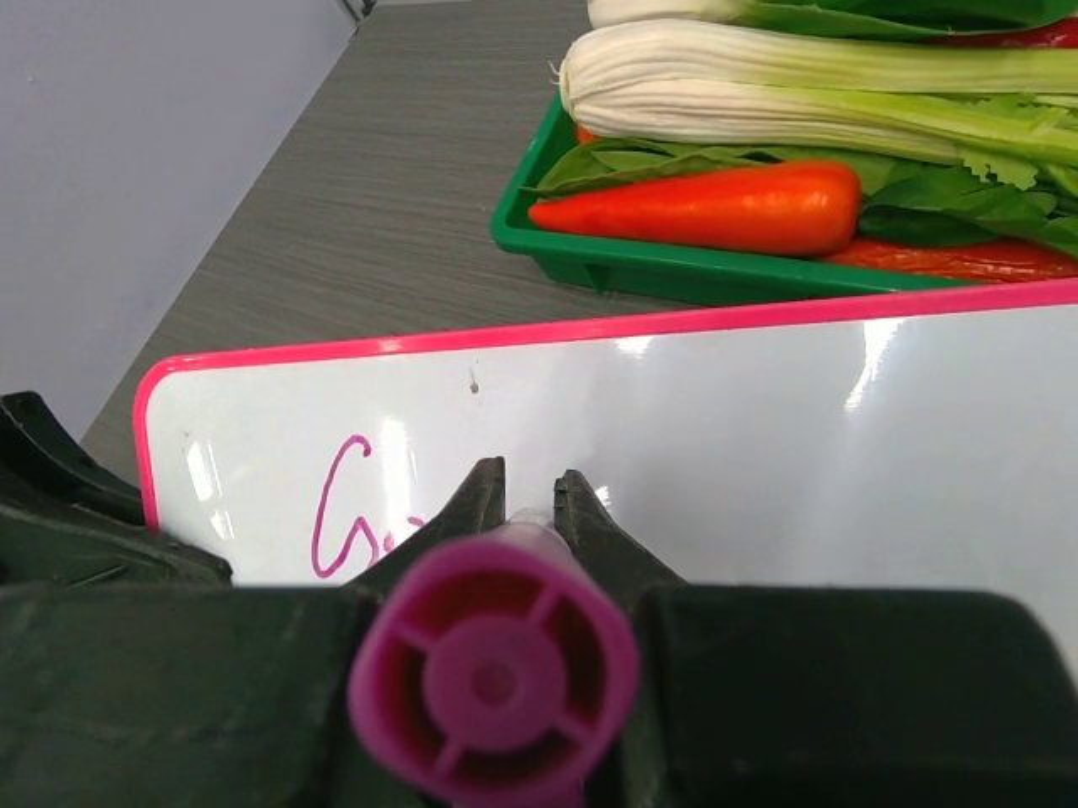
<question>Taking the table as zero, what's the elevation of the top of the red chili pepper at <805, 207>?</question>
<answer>~8.5 cm</answer>
